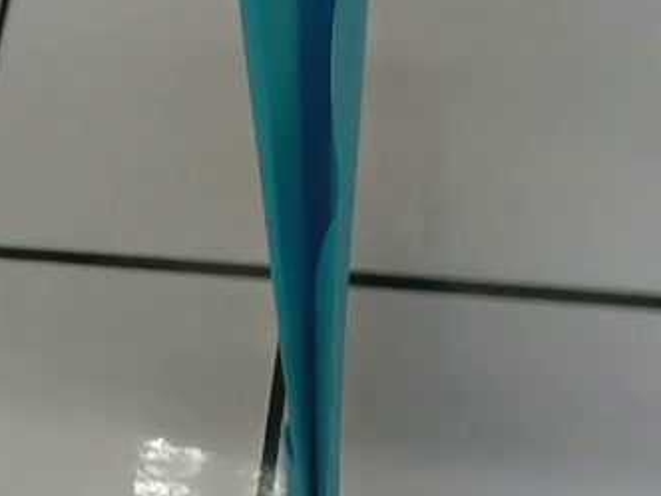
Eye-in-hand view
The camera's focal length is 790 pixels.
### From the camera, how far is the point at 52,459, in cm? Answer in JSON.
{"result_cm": 19.3}

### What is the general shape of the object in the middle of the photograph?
Long and narrow, tapering downwards

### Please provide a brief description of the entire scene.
A long, narrow object in teal and darker blue extends from the top of the view to the bottom near the centre. Behind it is a surface of pale tiles separated by dark lines, with a bright reflection towards the lower left.

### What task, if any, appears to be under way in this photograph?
No clear task is evident

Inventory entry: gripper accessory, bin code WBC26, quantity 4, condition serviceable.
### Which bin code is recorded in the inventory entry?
WBC26

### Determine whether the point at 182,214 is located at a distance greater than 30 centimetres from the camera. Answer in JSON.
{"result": false}

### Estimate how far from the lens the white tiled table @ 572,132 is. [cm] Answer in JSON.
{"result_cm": 18.9}

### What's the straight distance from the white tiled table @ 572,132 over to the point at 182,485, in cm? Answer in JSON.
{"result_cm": 12.5}

